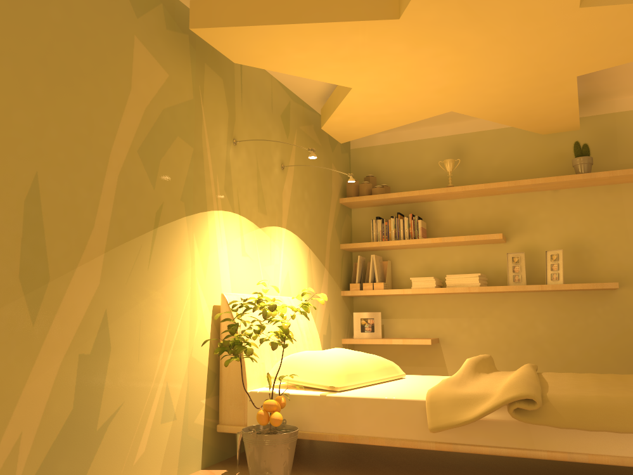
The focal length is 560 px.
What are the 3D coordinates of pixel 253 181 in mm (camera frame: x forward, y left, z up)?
(3516, 396, 349)

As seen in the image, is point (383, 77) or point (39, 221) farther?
point (383, 77)

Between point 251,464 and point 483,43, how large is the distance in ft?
7.74

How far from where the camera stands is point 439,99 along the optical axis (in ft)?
12.0

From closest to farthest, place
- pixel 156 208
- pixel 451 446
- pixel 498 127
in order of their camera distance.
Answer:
1. pixel 451 446
2. pixel 156 208
3. pixel 498 127

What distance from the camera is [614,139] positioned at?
4326 millimetres

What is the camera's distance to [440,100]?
3683mm

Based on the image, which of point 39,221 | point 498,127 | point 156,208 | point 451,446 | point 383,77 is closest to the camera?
point 39,221

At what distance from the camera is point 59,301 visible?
2116 mm

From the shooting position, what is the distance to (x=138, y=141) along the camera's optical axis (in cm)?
257

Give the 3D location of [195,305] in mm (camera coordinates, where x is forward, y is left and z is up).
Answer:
(2886, 621, -351)

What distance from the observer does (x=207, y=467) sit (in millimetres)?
2877

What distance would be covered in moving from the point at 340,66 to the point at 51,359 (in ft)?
6.93

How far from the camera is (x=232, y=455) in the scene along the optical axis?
3099 mm

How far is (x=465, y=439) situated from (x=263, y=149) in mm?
2144

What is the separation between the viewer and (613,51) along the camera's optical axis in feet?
9.92

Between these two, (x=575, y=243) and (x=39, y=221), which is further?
(x=575, y=243)

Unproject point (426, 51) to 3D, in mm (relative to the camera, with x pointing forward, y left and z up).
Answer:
(2995, -585, 993)

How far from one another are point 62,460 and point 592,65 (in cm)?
327

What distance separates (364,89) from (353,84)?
0.32 ft

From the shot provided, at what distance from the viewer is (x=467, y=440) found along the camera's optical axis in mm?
2422

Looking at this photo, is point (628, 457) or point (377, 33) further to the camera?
point (377, 33)

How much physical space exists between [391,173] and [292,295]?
5.59 ft
